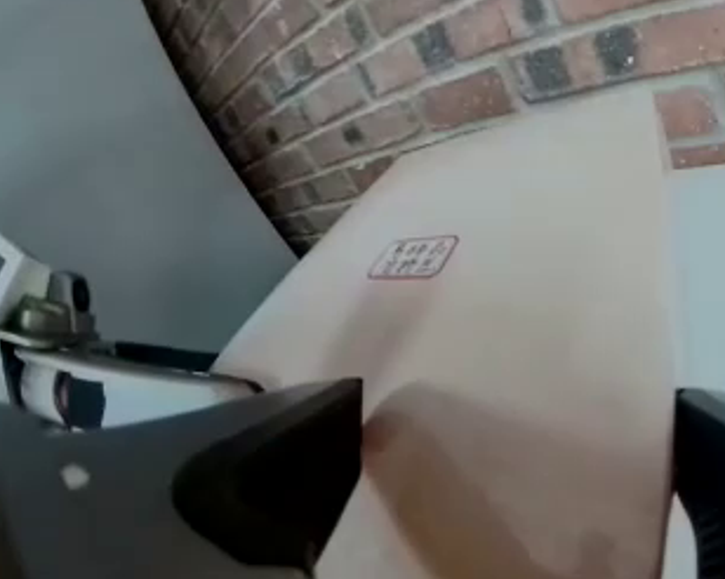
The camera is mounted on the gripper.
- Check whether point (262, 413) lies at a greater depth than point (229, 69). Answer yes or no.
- No
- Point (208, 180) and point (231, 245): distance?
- Approximately 109 millimeters
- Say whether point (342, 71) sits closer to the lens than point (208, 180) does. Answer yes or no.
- Yes
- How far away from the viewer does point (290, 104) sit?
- Approximately 496 millimeters
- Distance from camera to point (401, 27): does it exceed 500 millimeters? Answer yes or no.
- No
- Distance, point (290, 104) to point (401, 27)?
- Approximately 242 millimeters
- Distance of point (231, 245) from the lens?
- Approximately 609 millimeters
